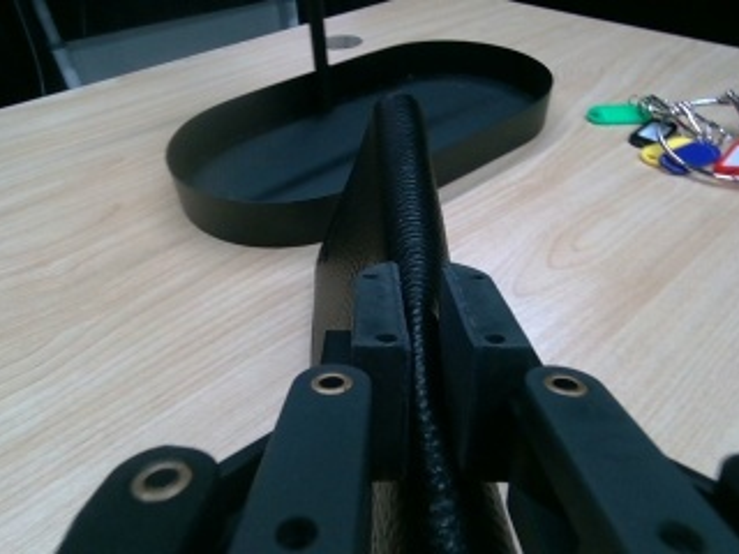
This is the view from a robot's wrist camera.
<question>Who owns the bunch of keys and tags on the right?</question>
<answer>Can't tell from the photo.</answer>
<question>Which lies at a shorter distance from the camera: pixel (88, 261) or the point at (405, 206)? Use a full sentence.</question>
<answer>Measured from the camera, the closer of pixel (88, 261) and the point at (405, 206) is the point at (405, 206).</answer>
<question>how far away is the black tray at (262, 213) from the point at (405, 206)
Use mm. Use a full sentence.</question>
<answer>The straight-line distance between the point at (405, 206) and the black tray at (262, 213) is 141 millimeters.</answer>
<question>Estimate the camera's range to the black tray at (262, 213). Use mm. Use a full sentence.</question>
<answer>Measured from the camera, the black tray at (262, 213) is 268 millimeters away.</answer>
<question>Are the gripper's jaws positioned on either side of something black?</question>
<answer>Yes, a black textured object sits between the two jaws.</answer>
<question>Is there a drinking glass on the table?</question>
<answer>No, there isn't.</answer>
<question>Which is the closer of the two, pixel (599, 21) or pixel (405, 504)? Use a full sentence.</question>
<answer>Weighing pixel (599, 21) against pixel (405, 504) for camera distance, the nearer is pixel (405, 504).</answer>
